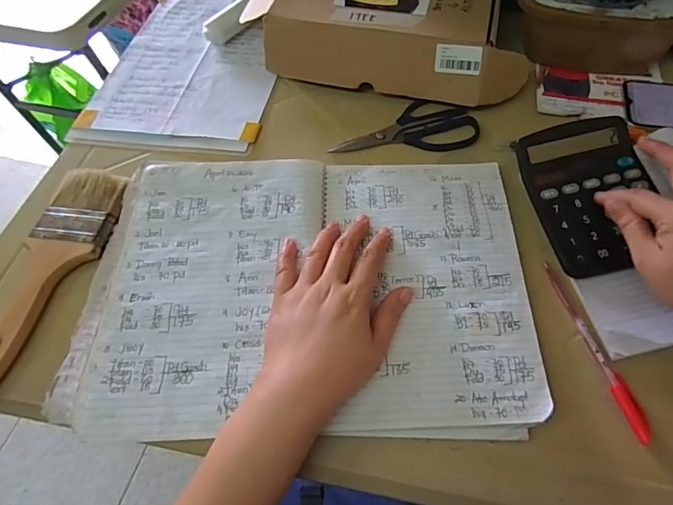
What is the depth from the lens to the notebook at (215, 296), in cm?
41.2
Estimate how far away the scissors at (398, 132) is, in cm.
52.5
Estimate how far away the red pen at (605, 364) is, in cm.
38.3
